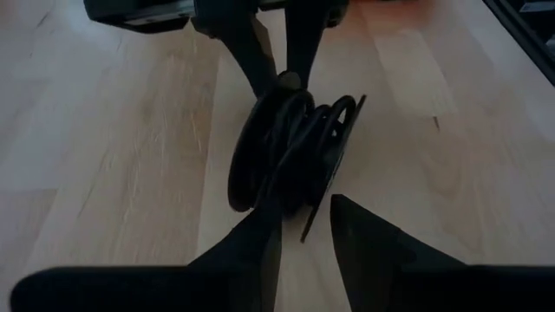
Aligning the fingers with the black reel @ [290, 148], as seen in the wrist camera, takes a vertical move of 23 mm up.
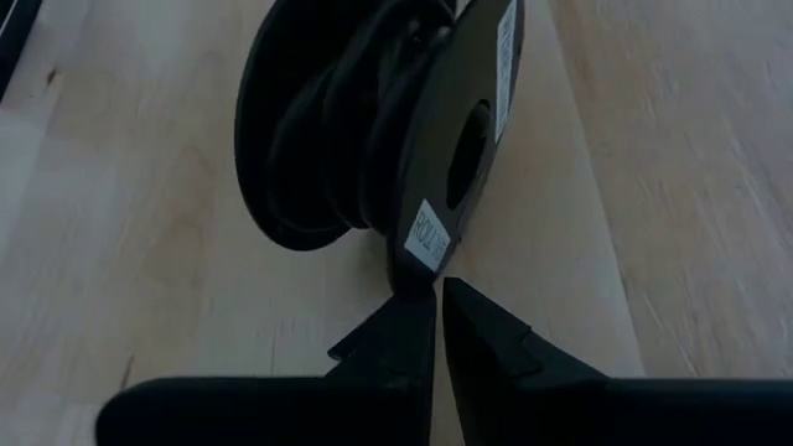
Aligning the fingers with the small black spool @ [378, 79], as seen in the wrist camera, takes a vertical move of 55 mm up.
